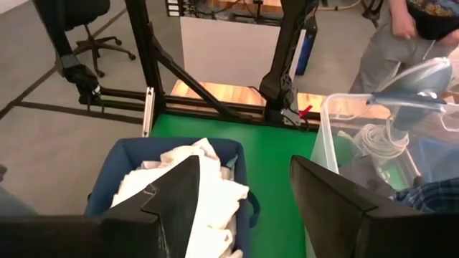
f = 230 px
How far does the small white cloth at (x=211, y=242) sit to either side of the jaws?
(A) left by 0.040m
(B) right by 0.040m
A
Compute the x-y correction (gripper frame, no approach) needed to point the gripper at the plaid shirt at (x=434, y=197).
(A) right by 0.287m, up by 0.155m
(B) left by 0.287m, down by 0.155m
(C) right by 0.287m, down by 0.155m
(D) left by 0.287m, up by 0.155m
C
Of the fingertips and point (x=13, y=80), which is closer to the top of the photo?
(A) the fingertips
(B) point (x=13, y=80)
B
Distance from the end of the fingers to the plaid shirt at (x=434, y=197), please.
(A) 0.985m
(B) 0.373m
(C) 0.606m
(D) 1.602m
B
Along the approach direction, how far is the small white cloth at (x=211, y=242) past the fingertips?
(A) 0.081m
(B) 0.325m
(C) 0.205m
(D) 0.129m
C
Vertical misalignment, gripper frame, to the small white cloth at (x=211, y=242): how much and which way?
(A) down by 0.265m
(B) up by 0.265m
A
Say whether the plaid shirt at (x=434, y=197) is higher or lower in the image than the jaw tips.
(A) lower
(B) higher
A
